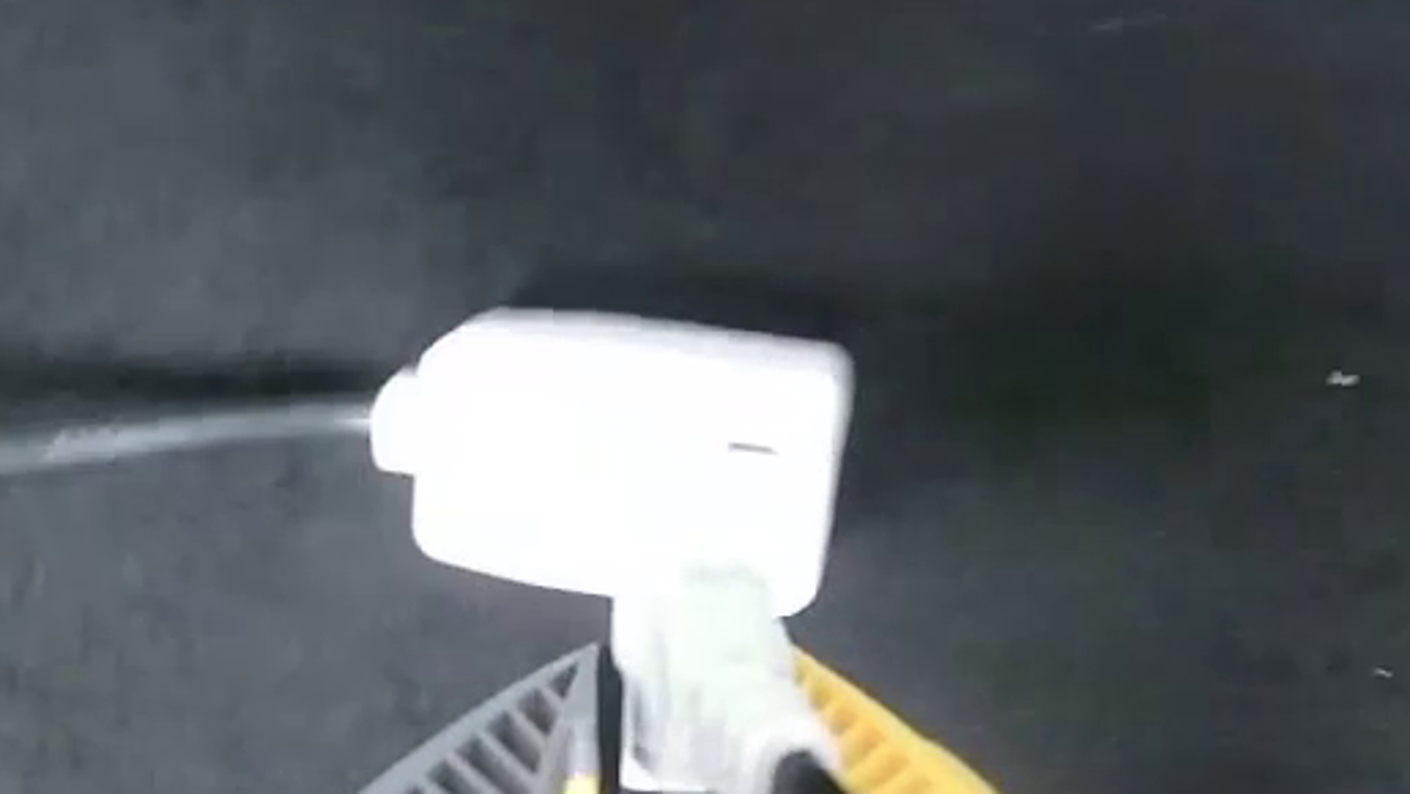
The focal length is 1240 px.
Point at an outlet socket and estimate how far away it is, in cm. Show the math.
Position in the image: (606, 466)
Edge pixels: (370, 425), (837, 484)
Size in the image = √((837 − 370)² + (484 − 425)²) = 471 px
True size ≈ 5.7 cm
Depth = focal length × true size ÷ size in the image = 1240 × 5.7 ÷ 471 = 15.0 cm
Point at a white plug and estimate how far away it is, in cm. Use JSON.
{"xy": [705, 655], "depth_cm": 12.0}
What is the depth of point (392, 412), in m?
0.152
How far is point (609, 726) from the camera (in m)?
0.120
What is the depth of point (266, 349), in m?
0.167
